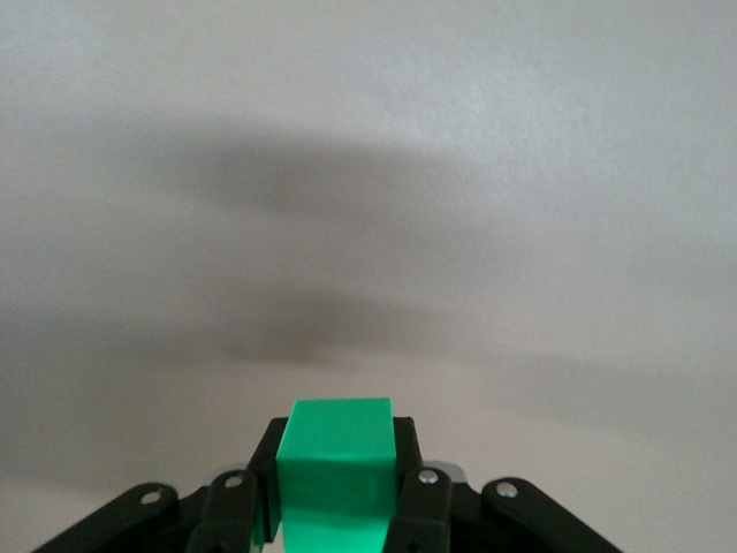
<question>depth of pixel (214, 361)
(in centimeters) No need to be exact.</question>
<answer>28 centimeters.</answer>
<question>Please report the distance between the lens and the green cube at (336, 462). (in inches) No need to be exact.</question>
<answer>5 inches.</answer>
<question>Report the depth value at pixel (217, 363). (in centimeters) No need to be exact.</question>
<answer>28 centimeters.</answer>
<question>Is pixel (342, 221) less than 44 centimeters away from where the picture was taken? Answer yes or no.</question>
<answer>Yes.</answer>
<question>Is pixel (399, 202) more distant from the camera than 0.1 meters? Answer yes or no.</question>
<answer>Yes.</answer>
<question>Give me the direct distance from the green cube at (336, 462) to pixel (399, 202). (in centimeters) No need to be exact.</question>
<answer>15 centimeters.</answer>
